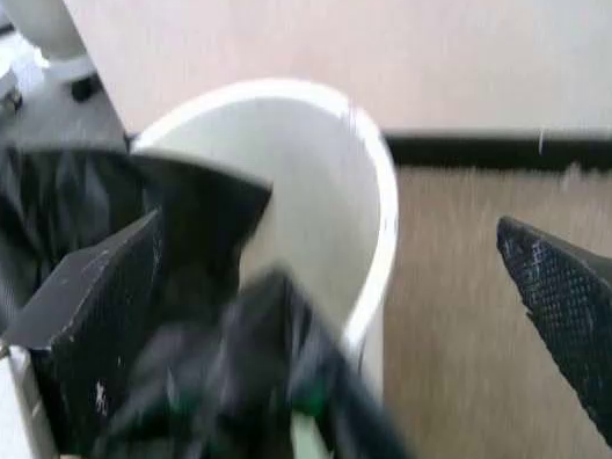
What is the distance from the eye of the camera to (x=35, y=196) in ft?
0.869

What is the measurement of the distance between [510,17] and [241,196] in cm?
36.7

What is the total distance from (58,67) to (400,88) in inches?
38.69

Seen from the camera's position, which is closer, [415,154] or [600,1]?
[600,1]

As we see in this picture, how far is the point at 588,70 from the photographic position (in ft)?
1.526

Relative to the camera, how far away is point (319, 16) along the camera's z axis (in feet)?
1.736

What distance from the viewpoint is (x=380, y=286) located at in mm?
200

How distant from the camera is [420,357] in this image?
458 mm

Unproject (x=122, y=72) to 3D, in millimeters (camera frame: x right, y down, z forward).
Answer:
(-357, -229, 702)

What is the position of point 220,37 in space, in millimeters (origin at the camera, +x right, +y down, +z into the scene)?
(-139, -235, 596)

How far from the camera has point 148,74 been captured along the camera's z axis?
68.5 cm

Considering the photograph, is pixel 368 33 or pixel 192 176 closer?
pixel 192 176

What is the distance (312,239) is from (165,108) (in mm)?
484

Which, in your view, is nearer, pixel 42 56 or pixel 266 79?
pixel 266 79

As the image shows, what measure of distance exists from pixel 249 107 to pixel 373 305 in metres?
0.202

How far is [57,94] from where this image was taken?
1149mm

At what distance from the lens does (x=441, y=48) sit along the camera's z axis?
50.5cm

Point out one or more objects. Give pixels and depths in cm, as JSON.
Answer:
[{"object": "garbage bag", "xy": [73, 201], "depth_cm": 28.2}, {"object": "trash bin", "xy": [321, 176], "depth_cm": 33.2}]
